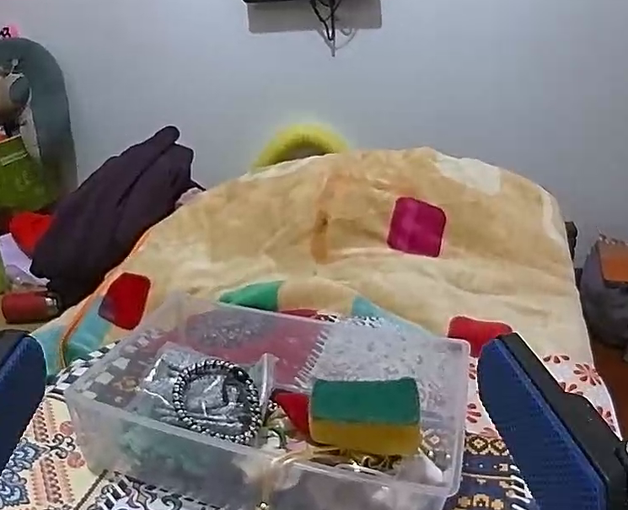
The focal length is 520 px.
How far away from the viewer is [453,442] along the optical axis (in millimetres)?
301

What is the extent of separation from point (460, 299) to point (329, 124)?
105.6cm

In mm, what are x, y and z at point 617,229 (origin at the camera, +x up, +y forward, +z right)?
(57, 1564, 1039)

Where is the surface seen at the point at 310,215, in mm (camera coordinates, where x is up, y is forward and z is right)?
(63, 831, -5)

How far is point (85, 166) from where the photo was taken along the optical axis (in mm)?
1877

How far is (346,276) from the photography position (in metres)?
0.717

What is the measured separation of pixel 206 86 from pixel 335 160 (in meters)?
0.941

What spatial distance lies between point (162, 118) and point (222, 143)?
239mm

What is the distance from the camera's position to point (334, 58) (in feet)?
5.015

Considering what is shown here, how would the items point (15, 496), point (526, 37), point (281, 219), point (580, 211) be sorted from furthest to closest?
point (580, 211) → point (526, 37) → point (281, 219) → point (15, 496)

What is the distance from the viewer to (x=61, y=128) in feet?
5.683

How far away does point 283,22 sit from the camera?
150.6 cm

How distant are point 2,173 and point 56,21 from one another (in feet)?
2.026

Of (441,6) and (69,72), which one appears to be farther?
(69,72)

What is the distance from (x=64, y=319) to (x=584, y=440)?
0.826 meters

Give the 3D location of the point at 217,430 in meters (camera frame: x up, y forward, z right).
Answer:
(-0.116, 0.324, -0.060)

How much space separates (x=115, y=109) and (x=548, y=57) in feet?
4.878

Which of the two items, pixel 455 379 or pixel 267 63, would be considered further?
pixel 267 63

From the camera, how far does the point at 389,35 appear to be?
146.2 cm

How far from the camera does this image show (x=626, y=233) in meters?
1.562

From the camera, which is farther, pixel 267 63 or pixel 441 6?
pixel 267 63

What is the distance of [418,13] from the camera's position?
4.640 feet

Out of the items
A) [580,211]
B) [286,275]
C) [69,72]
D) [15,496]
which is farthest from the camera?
[69,72]
